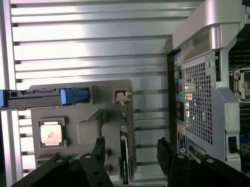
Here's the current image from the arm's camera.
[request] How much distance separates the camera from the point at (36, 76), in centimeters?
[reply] The z-distance from the camera to the point at (36, 76) is 33.5 cm.
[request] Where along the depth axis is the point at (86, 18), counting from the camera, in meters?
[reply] Relative to the camera, the point at (86, 18) sits at a depth of 0.330 m.
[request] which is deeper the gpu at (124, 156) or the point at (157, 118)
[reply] Comparing how far the gpu at (124, 156) and the point at (157, 118) are from the camera, the farther is the point at (157, 118).
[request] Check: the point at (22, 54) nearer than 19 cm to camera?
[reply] No
